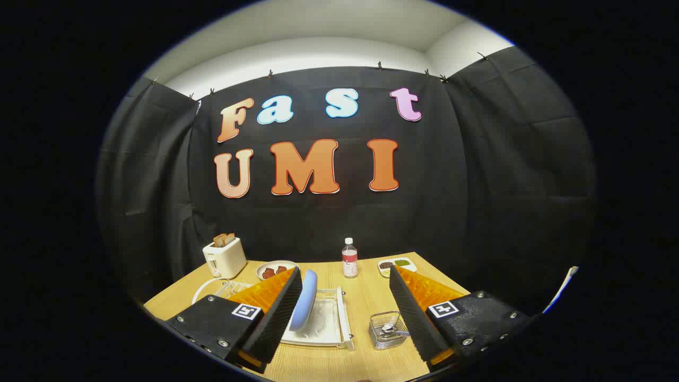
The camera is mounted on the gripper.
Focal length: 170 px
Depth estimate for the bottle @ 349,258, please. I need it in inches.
roughly 21.8 inches

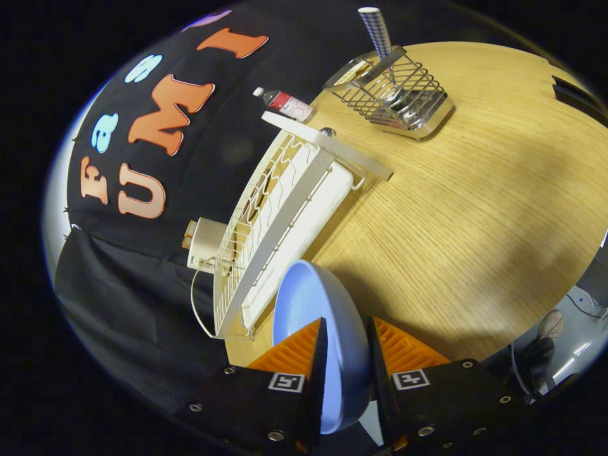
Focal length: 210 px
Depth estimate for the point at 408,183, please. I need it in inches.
roughly 5.9 inches

